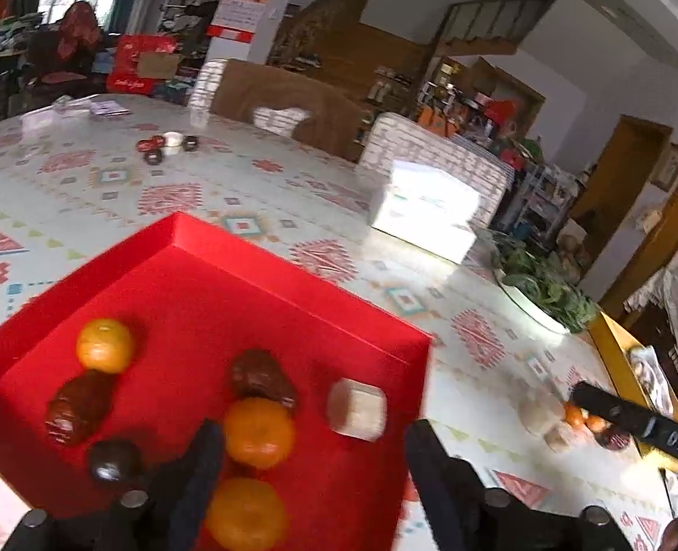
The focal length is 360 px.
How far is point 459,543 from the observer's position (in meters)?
0.06

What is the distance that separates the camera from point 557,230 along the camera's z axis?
11.448 feet

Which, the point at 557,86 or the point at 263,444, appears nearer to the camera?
the point at 263,444

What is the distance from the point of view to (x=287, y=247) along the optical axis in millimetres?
362

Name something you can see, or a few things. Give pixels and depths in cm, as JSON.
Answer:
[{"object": "dark round fruit", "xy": [114, 460], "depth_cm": 11.9}, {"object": "white tissue box", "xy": [427, 211], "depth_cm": 46.4}, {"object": "red tray", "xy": [200, 270], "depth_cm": 27.6}, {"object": "pale cut chunk", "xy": [357, 409], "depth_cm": 19.0}]

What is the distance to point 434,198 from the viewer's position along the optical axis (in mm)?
484

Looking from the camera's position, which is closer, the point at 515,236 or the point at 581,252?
the point at 581,252

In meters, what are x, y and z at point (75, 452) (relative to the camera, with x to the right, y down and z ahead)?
(-0.130, 0.082, 0.127)

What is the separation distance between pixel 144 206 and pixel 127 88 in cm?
259.5

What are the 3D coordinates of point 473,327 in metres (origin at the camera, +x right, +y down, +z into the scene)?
(0.150, 0.054, 0.381)

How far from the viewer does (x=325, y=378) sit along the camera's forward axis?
23.7 centimetres

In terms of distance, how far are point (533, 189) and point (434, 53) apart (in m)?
1.78

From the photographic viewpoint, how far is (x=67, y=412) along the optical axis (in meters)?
0.12

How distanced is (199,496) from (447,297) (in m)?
0.37

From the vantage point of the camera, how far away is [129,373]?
0.586ft

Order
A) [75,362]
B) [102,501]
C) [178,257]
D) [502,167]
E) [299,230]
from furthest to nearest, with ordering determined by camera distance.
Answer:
1. [502,167]
2. [299,230]
3. [178,257]
4. [75,362]
5. [102,501]

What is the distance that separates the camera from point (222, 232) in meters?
0.27

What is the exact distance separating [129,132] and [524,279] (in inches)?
25.74
